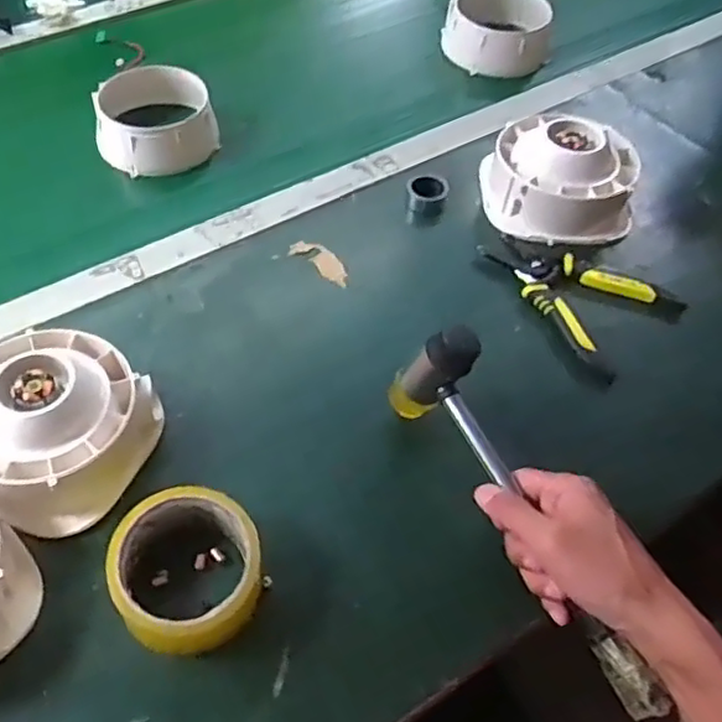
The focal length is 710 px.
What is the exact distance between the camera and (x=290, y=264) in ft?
2.084

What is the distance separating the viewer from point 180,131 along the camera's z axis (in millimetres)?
676

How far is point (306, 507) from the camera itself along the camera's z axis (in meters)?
0.499

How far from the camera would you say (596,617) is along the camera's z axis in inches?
16.79

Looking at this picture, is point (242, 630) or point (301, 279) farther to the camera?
point (301, 279)

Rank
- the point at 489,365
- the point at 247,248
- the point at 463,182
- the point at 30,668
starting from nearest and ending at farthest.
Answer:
the point at 30,668 → the point at 489,365 → the point at 247,248 → the point at 463,182

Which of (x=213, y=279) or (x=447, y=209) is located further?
(x=447, y=209)

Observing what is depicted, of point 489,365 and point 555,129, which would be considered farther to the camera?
point 555,129

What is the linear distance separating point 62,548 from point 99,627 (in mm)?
62

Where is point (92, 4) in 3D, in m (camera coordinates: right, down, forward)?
(-0.343, -0.453, 0.860)

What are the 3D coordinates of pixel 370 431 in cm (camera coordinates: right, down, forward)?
(0.5, 5.3, 54.5)

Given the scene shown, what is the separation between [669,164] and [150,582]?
24.80 inches

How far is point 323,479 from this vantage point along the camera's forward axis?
1.693ft

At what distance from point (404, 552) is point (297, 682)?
0.106m

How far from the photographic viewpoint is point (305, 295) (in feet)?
2.023

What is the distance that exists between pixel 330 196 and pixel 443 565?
1.228 feet

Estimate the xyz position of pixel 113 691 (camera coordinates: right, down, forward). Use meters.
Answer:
(-0.148, 0.195, 0.411)

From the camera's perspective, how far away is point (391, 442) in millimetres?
538

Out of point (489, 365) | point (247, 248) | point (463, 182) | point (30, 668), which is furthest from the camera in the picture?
point (463, 182)

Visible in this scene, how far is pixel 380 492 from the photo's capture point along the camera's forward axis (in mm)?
511

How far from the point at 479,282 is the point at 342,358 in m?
0.143

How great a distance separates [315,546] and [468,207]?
0.370m

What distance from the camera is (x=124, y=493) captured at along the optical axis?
488 mm
